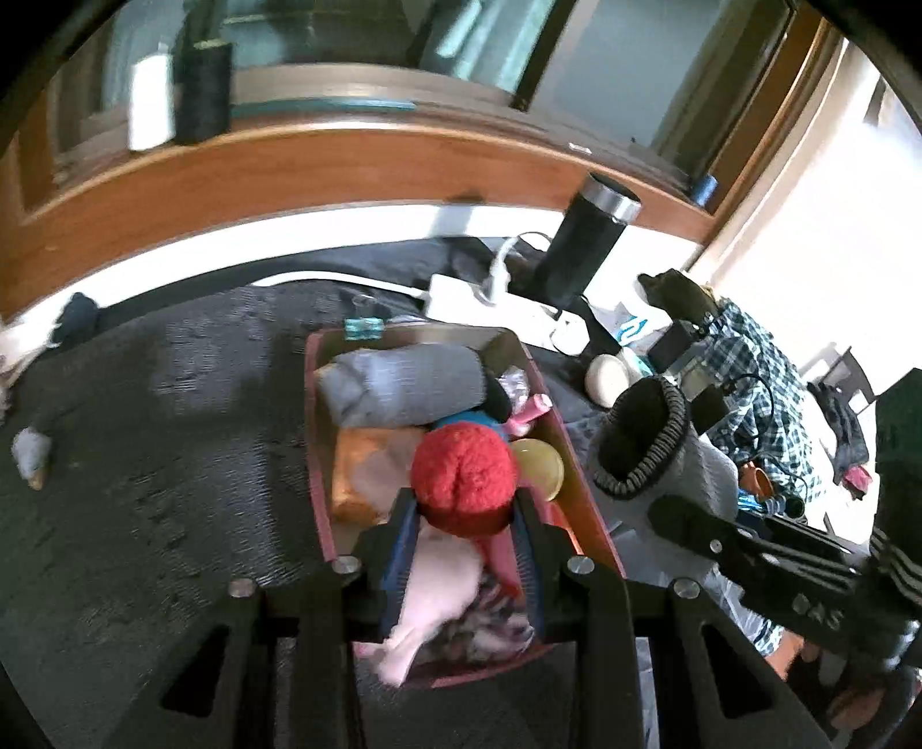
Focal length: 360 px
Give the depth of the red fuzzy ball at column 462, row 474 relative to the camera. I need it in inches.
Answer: It's roughly 4.2 in from the lens.
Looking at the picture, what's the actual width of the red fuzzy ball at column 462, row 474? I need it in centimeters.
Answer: My estimate is 3.4 cm.
